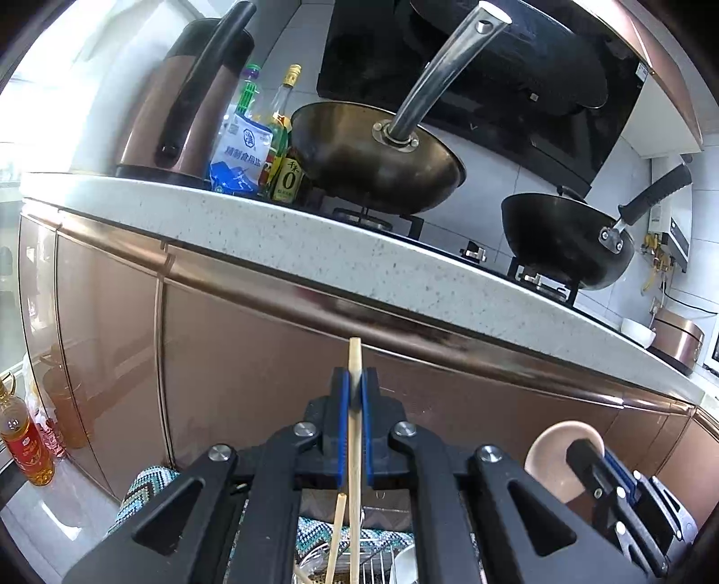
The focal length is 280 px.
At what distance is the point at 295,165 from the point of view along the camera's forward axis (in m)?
0.616

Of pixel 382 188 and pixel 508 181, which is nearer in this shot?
pixel 382 188

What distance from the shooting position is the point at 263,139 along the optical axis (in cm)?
43.0

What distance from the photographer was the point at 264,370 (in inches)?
8.60

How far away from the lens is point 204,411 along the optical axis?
0.237m

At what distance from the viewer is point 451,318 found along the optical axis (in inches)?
7.60

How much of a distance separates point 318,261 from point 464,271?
4.04 inches

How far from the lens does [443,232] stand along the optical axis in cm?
74.5

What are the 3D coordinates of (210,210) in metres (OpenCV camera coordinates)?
(-0.112, -0.070, 0.183)

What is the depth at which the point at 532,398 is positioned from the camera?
21.4cm

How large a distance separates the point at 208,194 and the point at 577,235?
0.507 metres

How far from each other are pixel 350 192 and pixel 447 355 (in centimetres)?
33.5

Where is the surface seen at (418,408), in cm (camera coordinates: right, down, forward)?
(5.3, 9.0, 22.0)

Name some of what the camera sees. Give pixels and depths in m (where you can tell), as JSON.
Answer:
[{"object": "wire rack", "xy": [382, 566]}, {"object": "chopstick", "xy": [354, 449], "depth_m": 0.111}]

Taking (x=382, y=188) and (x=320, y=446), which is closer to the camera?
(x=320, y=446)

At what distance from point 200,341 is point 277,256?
0.110 meters

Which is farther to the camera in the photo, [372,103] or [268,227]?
[372,103]

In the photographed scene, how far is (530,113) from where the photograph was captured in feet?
1.668
